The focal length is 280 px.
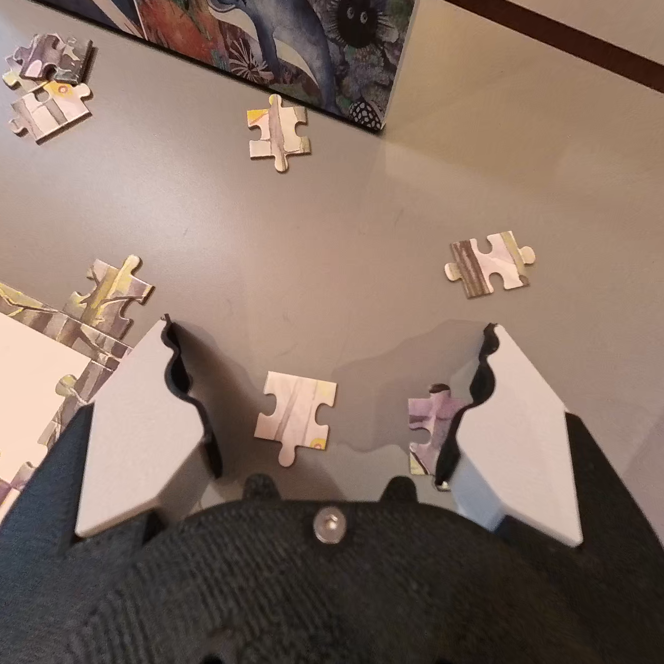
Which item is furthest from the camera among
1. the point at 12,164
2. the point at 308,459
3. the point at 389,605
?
the point at 12,164

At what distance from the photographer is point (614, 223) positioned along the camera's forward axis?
153mm

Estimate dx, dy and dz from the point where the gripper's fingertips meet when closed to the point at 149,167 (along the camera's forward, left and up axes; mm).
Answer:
(3, 102, 78)

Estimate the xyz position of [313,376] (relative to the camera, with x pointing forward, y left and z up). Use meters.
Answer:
(0.137, 0.009, -0.022)

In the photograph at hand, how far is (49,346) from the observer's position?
0.450ft

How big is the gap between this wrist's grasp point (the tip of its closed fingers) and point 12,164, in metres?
0.19

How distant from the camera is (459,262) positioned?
0.15 m

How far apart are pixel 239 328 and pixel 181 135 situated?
11.9 cm

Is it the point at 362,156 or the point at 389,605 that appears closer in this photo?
the point at 389,605

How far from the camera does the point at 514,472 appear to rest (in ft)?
0.20

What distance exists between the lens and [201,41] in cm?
15.7

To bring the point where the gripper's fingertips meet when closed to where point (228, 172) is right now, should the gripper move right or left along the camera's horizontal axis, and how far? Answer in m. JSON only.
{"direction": "left", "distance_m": 0.058}

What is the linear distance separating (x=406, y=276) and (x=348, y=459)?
0.10 m

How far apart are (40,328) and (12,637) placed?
0.480ft

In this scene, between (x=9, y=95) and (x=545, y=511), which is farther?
(x=9, y=95)

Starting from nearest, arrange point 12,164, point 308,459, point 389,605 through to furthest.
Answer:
point 389,605, point 308,459, point 12,164

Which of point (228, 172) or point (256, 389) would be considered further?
point (228, 172)

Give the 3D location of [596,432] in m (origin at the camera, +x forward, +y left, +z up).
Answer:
(0.133, -0.127, -0.048)

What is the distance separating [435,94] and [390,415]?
0.19 m

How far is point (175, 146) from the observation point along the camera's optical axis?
159mm

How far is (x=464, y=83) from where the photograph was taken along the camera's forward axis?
0.17m

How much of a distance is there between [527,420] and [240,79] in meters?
0.23

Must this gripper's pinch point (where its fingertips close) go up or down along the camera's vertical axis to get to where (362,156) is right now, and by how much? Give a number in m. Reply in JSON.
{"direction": "up", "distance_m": 0.086}

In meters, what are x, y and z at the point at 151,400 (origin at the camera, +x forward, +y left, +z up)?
(0.079, 0.051, -0.020)

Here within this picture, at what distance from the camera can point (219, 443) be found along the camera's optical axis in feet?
0.43

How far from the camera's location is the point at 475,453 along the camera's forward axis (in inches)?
2.60

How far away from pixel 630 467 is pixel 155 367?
0.21 meters
